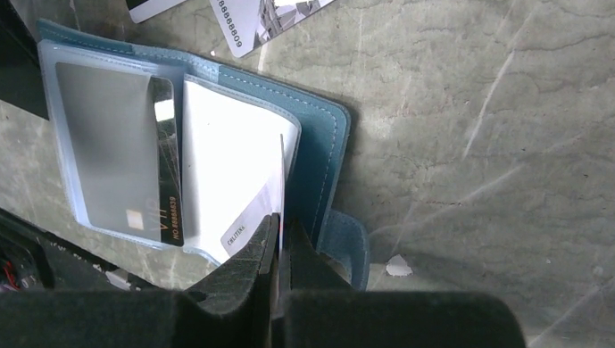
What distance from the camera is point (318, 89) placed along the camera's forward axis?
13.4cm

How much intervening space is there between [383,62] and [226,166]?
79 millimetres

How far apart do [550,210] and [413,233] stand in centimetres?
4.2

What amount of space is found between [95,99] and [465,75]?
0.466 feet

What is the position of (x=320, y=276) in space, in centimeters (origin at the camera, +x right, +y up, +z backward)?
(0.3, -2.3, -8.6)

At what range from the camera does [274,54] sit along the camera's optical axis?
0.14 metres

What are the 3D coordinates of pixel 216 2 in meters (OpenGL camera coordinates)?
(-0.034, 0.063, -0.142)

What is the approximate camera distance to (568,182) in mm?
104

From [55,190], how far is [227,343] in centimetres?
29.4

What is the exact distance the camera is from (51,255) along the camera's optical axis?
334 mm

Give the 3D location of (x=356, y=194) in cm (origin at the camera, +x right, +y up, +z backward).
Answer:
(1.8, -0.8, -14.2)

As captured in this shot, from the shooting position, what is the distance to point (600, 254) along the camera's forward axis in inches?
4.19

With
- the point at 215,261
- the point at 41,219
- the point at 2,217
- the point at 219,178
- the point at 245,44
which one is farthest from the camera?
the point at 2,217

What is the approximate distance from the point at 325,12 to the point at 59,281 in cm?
35.6

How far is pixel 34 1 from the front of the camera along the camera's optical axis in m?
0.21

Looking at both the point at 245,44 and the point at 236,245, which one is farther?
the point at 236,245

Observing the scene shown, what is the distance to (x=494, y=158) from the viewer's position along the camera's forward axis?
4.40 inches

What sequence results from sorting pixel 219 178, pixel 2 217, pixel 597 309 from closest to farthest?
pixel 597 309 → pixel 219 178 → pixel 2 217

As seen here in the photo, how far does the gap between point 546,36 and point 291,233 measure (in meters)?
0.09

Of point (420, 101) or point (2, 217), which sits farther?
point (2, 217)

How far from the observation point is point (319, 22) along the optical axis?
0.12 metres

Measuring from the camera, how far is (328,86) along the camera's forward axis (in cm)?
13.1

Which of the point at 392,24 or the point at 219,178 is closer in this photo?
the point at 392,24
